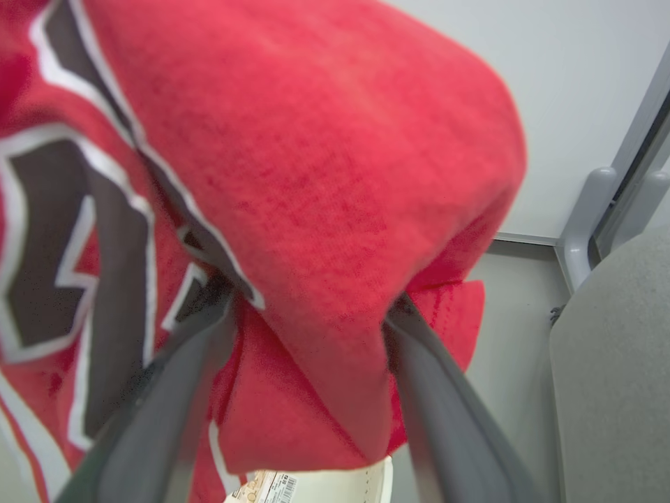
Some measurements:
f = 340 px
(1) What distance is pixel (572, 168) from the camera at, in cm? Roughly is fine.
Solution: 60 centimeters
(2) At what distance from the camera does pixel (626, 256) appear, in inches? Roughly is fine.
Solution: 15 inches
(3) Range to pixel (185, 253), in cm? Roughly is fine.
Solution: 8 centimeters
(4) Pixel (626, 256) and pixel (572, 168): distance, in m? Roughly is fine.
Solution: 0.28 meters
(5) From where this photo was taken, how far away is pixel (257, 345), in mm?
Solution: 92 millimeters
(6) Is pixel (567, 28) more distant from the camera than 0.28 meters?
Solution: yes
